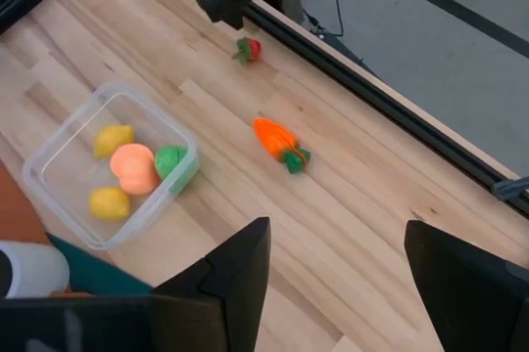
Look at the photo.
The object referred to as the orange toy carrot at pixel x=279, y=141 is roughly 9.3 cm long.
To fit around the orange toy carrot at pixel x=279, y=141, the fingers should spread 3.7 cm.
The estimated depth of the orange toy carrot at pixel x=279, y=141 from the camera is 40.6 cm.
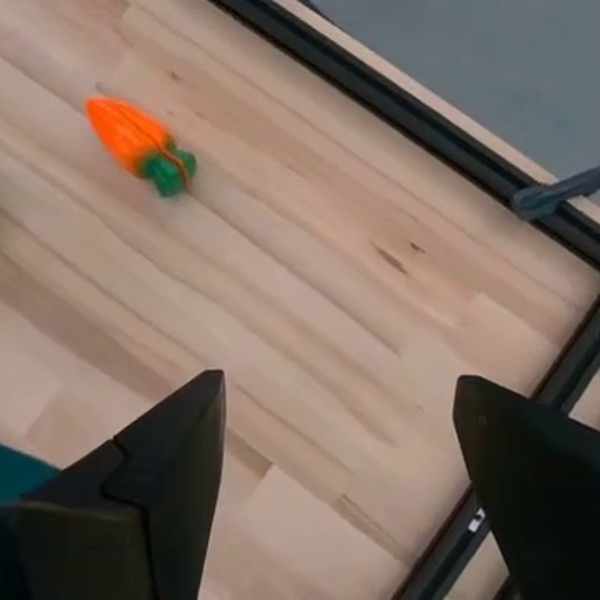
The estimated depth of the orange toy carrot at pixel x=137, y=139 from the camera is 37.2 cm.
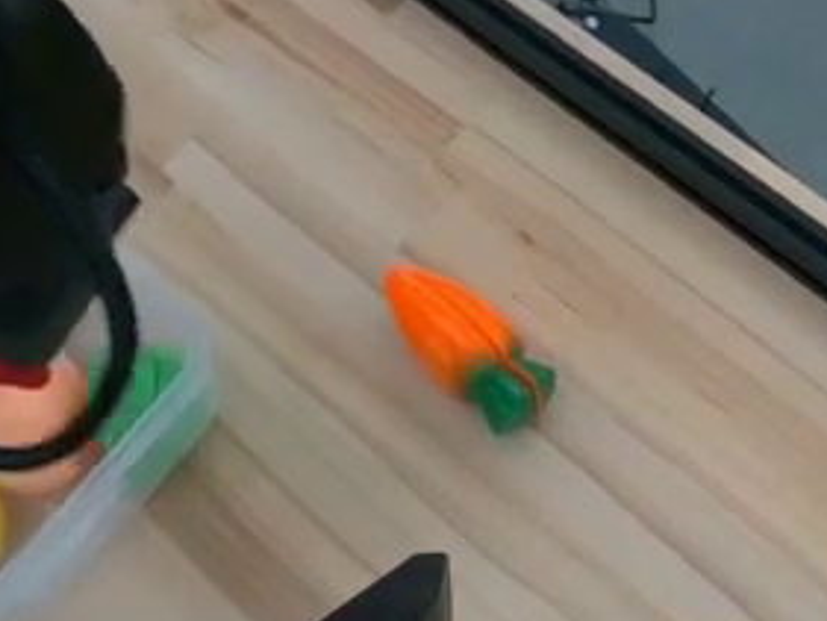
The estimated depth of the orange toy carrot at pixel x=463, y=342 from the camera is 40.5 cm.
